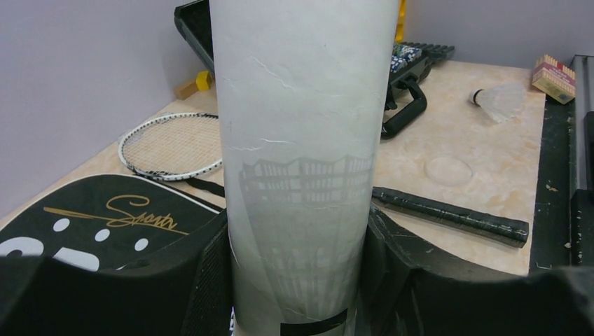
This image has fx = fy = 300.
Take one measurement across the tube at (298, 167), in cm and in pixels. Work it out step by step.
Real size: about 4.7 cm
Edge pixels: (223, 167), (374, 167)
Apparent size = 374 - 223 = 151 px
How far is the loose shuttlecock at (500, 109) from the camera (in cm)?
49.5
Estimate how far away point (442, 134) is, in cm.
49.0
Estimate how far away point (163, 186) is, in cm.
46.1
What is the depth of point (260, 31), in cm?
7.3
